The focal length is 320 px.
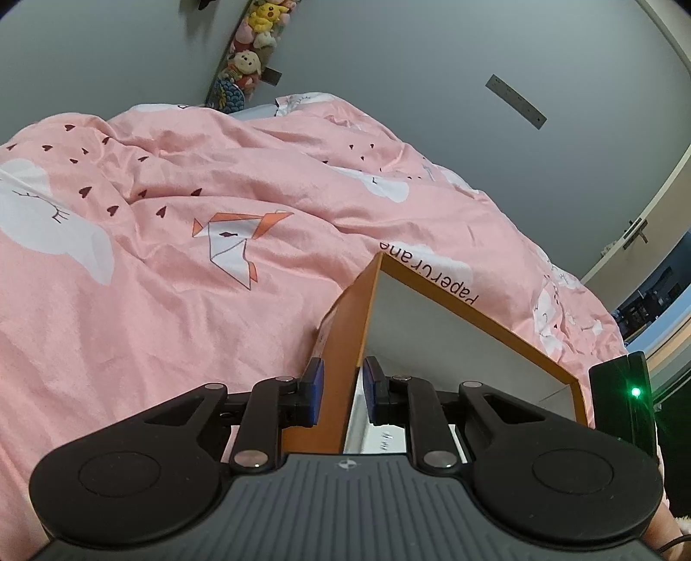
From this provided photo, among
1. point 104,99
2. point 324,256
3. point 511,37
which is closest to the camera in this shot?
point 324,256

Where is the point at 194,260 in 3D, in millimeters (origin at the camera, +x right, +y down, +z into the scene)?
(-140, -26, 274)

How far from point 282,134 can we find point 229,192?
0.758 ft

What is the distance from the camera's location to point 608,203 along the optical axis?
5.139 ft

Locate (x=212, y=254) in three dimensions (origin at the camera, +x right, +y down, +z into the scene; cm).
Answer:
(-12.7, -3.2, 28.7)

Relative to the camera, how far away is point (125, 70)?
0.853 m

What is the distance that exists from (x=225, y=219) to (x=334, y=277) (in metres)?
0.137

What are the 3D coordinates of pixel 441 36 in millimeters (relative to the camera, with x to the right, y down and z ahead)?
(523, -1398, 1318)

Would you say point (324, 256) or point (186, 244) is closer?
point (186, 244)

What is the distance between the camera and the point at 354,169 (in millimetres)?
573

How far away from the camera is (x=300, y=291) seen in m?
0.313

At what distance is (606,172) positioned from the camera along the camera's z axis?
1.475 m

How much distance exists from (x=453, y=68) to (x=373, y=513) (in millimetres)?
1970

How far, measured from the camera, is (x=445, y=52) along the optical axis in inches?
54.08

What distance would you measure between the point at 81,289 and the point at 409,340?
0.903 feet

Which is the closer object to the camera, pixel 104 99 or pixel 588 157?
pixel 104 99

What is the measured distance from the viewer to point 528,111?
1464 mm

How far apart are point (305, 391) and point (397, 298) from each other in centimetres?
17.8

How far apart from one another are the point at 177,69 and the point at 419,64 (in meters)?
1.293

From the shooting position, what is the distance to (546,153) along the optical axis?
156.6 cm

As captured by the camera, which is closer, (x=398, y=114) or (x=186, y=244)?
(x=186, y=244)

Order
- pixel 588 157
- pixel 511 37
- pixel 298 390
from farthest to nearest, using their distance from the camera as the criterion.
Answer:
1. pixel 588 157
2. pixel 511 37
3. pixel 298 390

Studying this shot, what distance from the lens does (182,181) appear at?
0.320 meters
